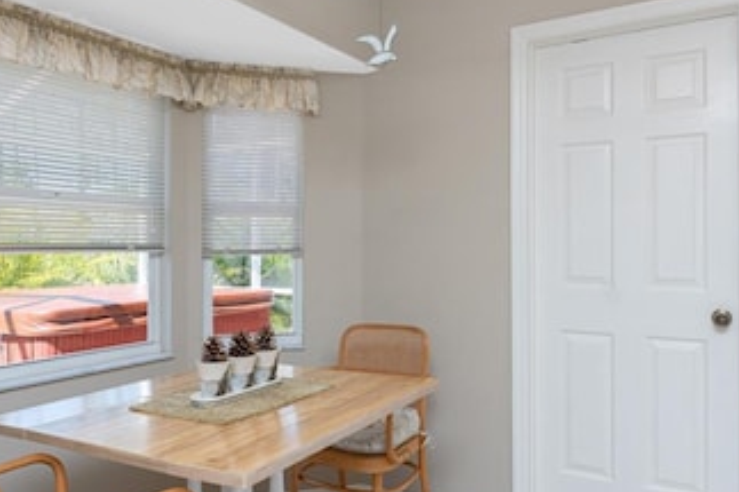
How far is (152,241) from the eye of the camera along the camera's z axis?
2742mm

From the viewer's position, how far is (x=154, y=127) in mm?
2742

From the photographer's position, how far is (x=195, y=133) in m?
2.82

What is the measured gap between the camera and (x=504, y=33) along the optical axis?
8.57 feet

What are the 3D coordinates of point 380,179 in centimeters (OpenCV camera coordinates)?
(7, -34, 299)

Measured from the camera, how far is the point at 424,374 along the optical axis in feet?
8.49

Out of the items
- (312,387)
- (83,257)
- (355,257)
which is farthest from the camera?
(355,257)

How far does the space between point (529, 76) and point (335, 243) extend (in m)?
1.24

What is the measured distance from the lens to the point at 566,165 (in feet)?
8.45

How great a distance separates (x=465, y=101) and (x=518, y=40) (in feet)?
1.16

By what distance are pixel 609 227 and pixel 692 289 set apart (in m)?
0.40

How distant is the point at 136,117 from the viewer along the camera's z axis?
2.67m

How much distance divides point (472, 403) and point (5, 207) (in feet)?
6.77

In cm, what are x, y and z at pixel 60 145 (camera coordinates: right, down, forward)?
(-121, -40, 241)

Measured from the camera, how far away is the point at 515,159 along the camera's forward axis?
2585 millimetres

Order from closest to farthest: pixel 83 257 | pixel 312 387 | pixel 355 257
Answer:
pixel 312 387
pixel 83 257
pixel 355 257

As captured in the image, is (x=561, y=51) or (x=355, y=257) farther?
(x=355, y=257)

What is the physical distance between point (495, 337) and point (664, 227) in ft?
2.82

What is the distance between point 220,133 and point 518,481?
6.93 ft

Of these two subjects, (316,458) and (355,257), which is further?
(355,257)

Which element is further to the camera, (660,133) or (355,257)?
(355,257)

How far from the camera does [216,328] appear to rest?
2936 millimetres

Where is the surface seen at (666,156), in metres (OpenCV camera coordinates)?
(1.22, -0.37, 2.34)
